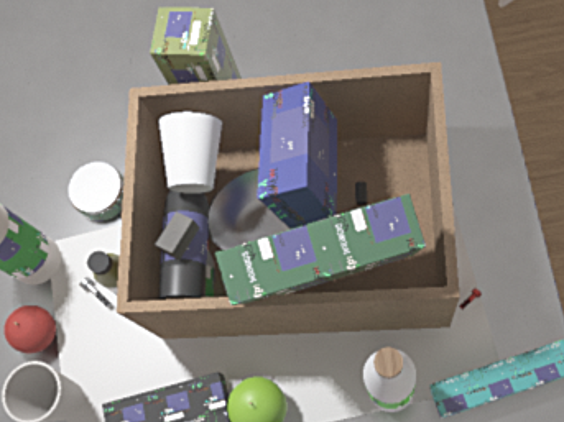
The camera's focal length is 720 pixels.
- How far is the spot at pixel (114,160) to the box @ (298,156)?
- approximately 378 mm
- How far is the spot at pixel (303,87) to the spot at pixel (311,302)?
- approximately 279 mm
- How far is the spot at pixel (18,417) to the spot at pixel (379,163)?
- approximately 596 mm
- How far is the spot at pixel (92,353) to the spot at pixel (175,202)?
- approximately 255 mm
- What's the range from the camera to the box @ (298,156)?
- approximately 865 mm
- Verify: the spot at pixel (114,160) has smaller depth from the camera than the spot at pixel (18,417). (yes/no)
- no
